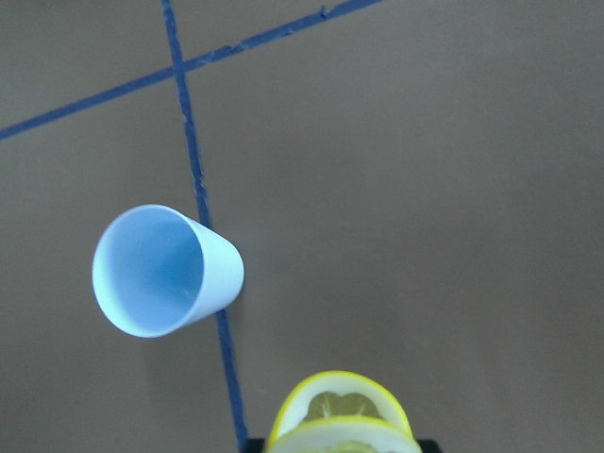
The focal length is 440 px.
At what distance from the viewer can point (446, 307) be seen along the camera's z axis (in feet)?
0.960

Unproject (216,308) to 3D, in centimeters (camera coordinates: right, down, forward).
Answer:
(-5.8, 5.6, 29.4)

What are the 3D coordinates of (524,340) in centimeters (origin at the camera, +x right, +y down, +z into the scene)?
(14.1, 7.4, 27.9)

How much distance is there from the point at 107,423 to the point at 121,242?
0.538 feet

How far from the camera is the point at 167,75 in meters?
0.373

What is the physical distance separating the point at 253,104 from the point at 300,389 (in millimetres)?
247

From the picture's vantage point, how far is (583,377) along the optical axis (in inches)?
10.54

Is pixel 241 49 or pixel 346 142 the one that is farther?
pixel 241 49

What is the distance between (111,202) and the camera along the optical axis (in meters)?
0.371

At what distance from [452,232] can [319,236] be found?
93mm

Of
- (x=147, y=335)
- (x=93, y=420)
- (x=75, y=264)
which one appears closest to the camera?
(x=147, y=335)

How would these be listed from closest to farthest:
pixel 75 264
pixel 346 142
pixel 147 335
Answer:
pixel 147 335 < pixel 346 142 < pixel 75 264

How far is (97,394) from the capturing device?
1.149 feet

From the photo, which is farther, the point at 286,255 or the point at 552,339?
the point at 286,255

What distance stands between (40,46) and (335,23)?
0.286 meters

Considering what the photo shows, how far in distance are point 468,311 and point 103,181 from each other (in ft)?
1.017

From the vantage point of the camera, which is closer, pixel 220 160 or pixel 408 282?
pixel 408 282

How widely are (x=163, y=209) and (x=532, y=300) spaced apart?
23.9 cm

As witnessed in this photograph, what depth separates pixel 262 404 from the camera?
31.6 centimetres

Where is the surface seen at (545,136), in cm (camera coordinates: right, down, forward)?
(16.2, -5.9, 29.0)

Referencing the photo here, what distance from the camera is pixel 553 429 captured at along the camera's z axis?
0.268m

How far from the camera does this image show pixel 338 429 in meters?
0.124

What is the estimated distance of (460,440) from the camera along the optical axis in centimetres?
28.1
